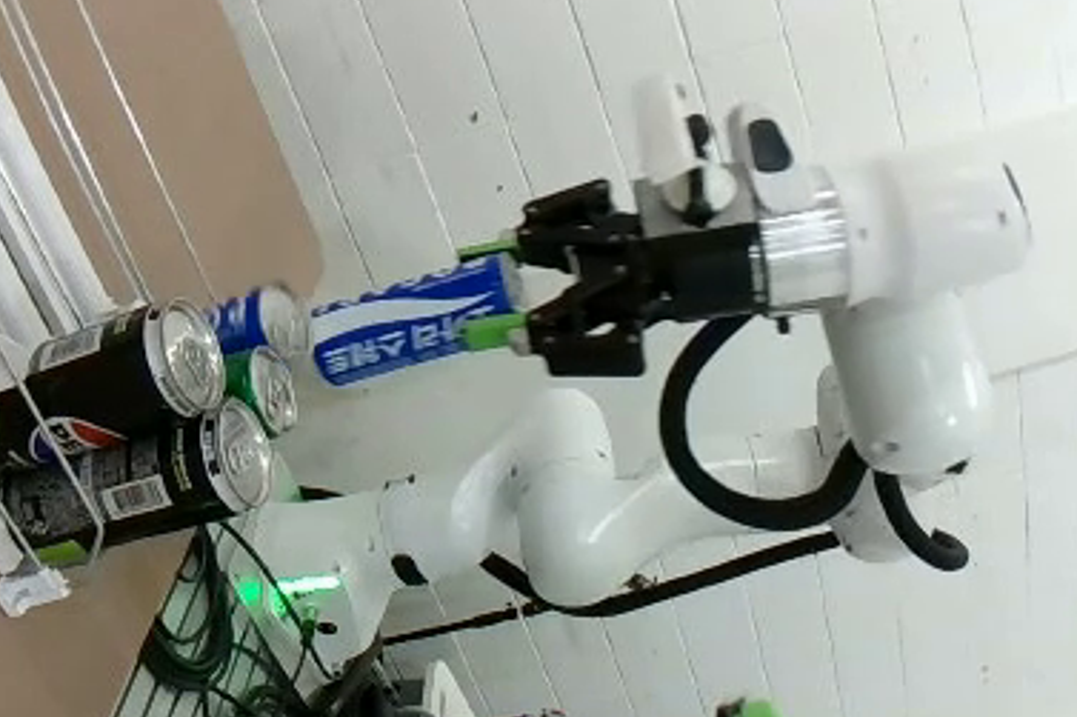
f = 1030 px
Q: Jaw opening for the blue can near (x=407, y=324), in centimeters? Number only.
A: 4.8
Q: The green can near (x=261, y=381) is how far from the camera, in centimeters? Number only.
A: 54.3
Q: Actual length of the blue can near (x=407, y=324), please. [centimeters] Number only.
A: 12.9
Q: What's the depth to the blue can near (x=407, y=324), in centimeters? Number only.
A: 61.2
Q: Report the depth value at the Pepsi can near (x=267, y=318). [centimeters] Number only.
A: 59.7
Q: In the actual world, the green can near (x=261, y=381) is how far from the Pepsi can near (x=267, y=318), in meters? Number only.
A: 0.067
